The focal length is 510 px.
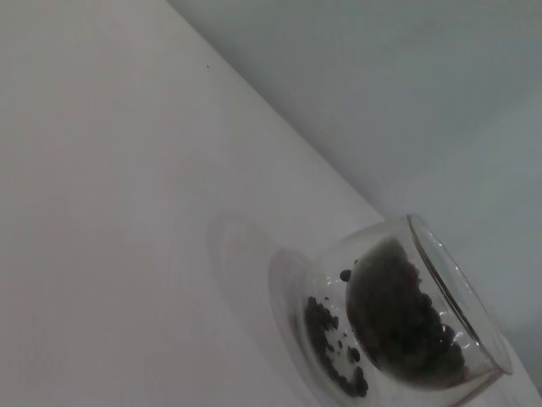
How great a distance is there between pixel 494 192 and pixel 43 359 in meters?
0.625

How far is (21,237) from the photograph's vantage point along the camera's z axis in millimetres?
154

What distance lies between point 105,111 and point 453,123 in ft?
1.412

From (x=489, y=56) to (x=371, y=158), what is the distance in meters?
0.153

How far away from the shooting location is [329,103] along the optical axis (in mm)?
513

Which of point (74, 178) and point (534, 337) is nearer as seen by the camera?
point (74, 178)

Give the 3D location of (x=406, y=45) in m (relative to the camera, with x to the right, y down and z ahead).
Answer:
(0.130, -0.149, 0.482)

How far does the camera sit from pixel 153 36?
0.334 m

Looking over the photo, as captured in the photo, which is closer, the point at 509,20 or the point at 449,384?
the point at 449,384

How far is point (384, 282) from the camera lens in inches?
9.47

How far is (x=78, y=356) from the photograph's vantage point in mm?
147

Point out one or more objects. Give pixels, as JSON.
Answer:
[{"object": "glass", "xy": [441, 280]}]

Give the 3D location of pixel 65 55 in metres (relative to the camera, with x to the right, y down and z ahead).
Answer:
(-0.089, -0.067, 0.232)

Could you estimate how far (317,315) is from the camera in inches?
10.99

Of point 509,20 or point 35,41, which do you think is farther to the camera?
point 509,20

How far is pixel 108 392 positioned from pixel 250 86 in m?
0.349

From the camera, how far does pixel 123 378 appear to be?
0.510 ft

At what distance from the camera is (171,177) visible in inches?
9.75
